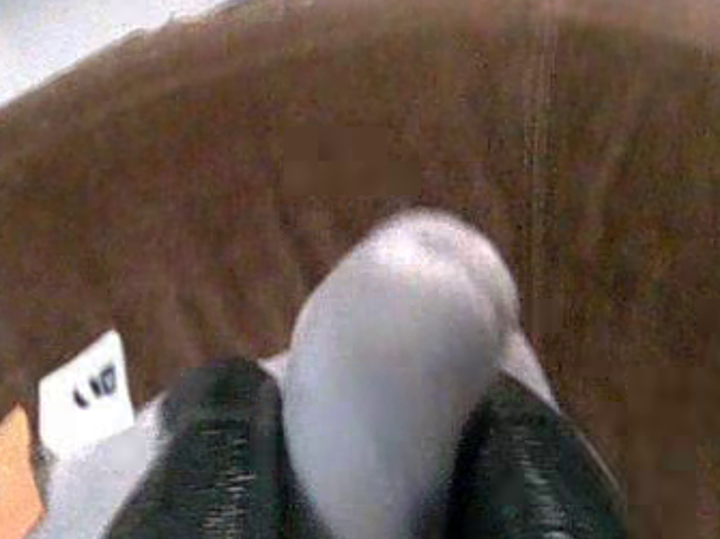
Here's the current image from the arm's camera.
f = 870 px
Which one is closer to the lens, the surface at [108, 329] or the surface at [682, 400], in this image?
The surface at [682, 400]
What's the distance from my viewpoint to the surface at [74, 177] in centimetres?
49.4 cm
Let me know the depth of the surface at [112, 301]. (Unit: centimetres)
48.9 cm
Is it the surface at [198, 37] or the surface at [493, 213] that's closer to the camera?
The surface at [493, 213]
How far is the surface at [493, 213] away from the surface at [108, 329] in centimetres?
22.4 cm
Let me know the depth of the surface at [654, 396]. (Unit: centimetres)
40.2 cm
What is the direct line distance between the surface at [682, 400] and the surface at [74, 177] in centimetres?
34.2 cm
